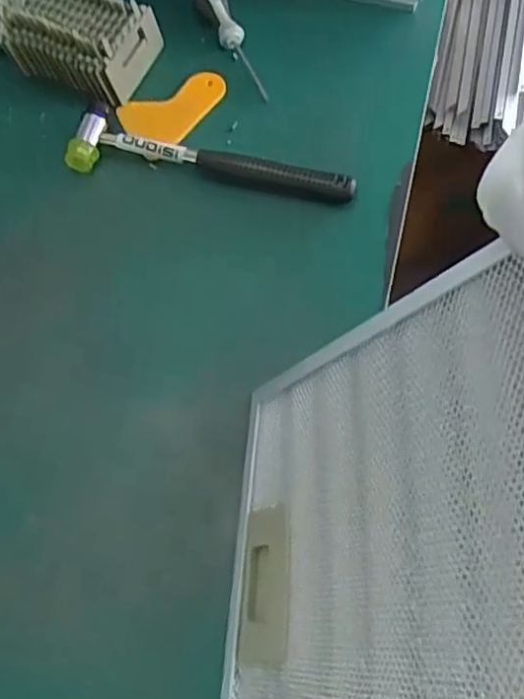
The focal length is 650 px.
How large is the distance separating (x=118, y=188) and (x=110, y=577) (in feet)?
1.039

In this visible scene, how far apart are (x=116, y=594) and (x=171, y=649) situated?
5.1 cm

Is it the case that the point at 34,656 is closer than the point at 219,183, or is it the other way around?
the point at 34,656

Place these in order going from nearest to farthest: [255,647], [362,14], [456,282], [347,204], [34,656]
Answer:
[456,282] < [255,647] < [34,656] < [347,204] < [362,14]

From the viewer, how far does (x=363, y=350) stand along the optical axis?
13.96 inches

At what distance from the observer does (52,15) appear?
1.881ft

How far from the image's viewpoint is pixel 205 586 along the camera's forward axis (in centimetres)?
44.1

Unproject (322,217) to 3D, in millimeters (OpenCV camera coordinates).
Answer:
(50, -109, 534)

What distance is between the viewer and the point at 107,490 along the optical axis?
455 millimetres

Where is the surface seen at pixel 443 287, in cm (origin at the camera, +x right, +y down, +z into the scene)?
(8.5, -2.9, 30.4)

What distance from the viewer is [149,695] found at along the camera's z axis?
0.422 m

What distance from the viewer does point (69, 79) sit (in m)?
0.576

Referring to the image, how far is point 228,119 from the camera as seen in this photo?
1.903ft

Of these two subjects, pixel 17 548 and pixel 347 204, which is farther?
pixel 347 204

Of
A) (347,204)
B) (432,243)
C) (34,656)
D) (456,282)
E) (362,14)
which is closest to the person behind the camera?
(456,282)

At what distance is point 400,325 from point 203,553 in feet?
0.720

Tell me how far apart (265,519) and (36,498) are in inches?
6.57

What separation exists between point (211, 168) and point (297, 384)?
0.230 m

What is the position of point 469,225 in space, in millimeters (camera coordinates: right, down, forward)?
(349, -209, 1086)

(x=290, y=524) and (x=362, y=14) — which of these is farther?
(x=362, y=14)

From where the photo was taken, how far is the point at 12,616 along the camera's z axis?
0.432 meters

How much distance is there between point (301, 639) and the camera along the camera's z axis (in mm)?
351

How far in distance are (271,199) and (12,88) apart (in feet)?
0.893
